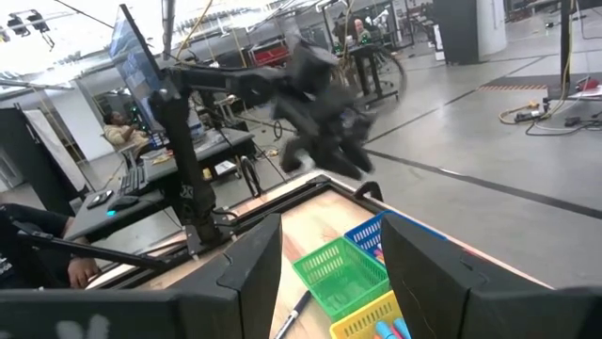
Q1. What left/right and up/down correction puts the blue marker at (x=381, y=324) dead ahead of the jaws? Round it. Say it as you would aloud.
A1. ten centimetres to the right and twenty-eight centimetres down

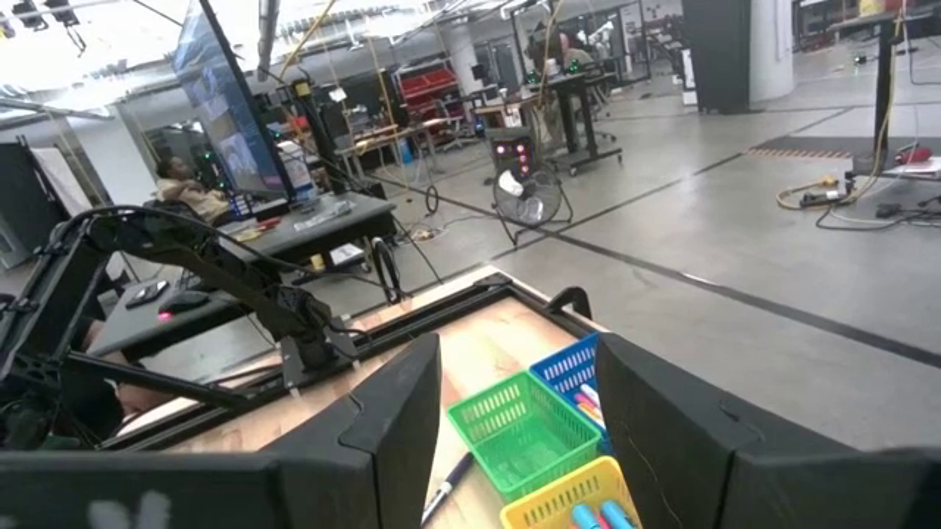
Q2. What left/right and up/down correction puts the blue marker at (x=609, y=504) dead ahead of the jaws? Round it. Say it as you would aloud.
A2. eleven centimetres to the right and twenty-eight centimetres down

